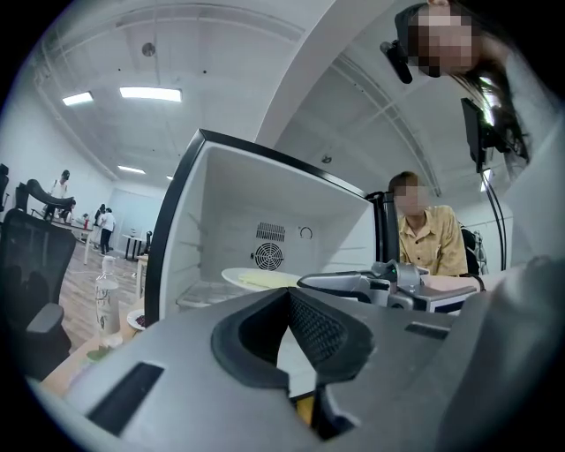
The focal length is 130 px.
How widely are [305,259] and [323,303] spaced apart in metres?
0.356

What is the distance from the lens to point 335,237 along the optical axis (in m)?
0.381

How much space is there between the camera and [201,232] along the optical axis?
0.246 m

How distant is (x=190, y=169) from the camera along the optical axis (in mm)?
151

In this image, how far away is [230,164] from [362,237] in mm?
322

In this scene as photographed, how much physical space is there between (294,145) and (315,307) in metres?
3.250

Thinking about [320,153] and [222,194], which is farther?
[320,153]

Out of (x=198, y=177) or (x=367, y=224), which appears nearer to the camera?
(x=198, y=177)

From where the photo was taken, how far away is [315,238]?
452 millimetres

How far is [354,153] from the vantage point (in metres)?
2.702

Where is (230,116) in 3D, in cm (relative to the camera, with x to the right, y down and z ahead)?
(-108.9, -222.8, 220.0)

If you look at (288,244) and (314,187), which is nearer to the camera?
(314,187)

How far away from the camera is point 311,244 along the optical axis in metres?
0.442

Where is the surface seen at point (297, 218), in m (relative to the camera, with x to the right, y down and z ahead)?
(0.047, -0.021, 0.438)

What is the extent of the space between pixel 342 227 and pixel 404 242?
590mm

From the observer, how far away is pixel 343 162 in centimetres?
299.4

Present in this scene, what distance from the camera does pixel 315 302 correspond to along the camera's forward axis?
0.079 m
